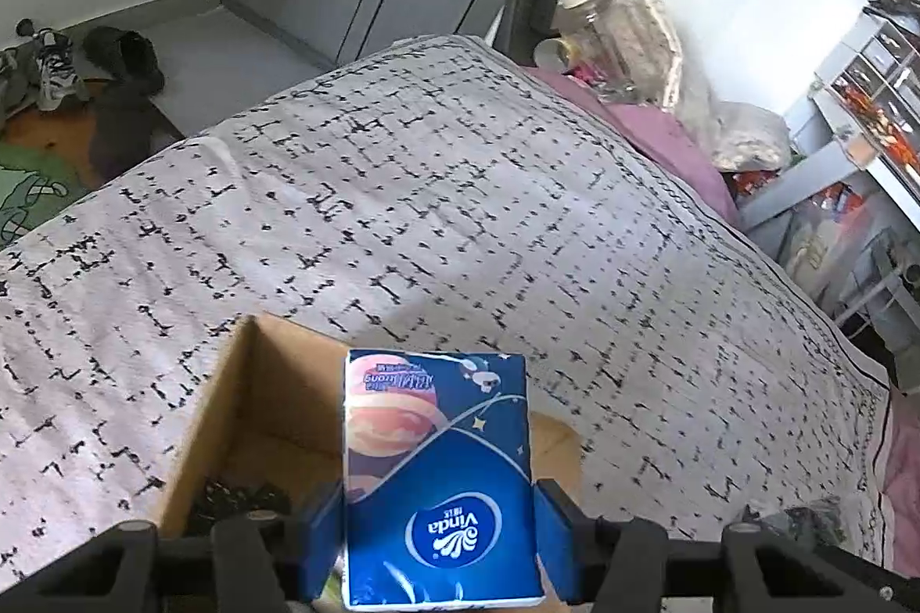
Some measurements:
If the open cardboard box at (260,394) were pushed to the left in the image, would it end up nearer the photo's centre?
no
I want a half-size crop that excludes the part of the open cardboard box at (260,394). Which half do I discard, left or right?
left
